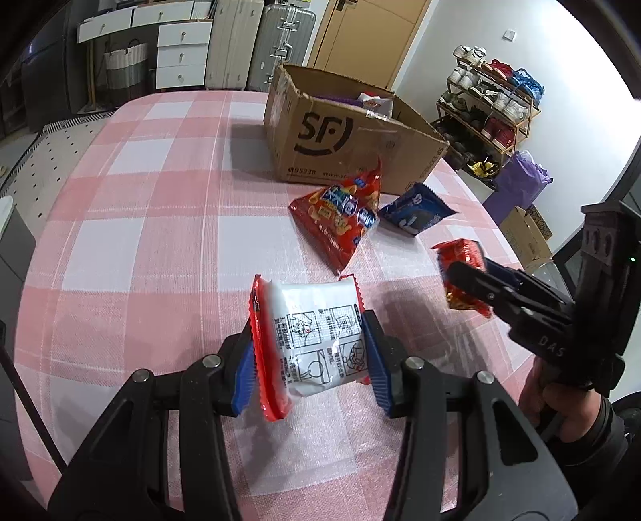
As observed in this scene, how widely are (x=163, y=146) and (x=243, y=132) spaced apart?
0.139 m

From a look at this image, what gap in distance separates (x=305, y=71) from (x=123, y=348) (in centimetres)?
45.3

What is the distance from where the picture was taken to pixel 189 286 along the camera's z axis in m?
0.200

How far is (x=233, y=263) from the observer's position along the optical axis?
0.748 feet

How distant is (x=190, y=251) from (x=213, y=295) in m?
0.053

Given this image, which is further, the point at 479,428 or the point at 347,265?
the point at 347,265

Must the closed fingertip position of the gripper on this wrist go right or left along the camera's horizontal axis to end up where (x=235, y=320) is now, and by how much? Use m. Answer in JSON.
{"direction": "left", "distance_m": 0.065}

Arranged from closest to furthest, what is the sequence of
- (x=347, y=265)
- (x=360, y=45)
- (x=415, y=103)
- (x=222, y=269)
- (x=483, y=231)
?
(x=222, y=269)
(x=347, y=265)
(x=483, y=231)
(x=360, y=45)
(x=415, y=103)

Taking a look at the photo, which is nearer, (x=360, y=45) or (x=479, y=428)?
(x=479, y=428)

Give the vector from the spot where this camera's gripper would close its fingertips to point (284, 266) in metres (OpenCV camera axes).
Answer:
(-0.028, -0.020, 0.113)

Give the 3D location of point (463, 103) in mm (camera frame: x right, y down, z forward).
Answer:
(1329, -1303, 1583)

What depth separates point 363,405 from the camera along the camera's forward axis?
0.589ft

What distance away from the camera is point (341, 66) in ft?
6.851

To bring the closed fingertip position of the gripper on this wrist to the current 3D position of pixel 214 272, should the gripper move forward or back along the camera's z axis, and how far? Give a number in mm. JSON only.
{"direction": "forward", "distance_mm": 85}

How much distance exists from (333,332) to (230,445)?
132 millimetres

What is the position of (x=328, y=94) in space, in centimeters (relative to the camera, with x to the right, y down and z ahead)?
(2.8, -28.5, 38.3)

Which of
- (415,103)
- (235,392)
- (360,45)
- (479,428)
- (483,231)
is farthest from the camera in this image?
(415,103)

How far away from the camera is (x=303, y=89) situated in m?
0.368

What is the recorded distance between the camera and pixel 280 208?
28.9 centimetres

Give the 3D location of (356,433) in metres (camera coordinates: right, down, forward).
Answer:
(0.036, 0.151, 0.162)

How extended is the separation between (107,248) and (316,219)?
231 millimetres

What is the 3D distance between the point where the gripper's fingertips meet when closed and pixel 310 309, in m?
0.028

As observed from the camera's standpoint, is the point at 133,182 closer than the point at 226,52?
Yes

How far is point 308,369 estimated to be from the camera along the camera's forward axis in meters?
0.092

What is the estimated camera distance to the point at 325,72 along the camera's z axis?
1.122ft

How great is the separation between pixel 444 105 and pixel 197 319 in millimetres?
2402

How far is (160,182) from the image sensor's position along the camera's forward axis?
260 millimetres
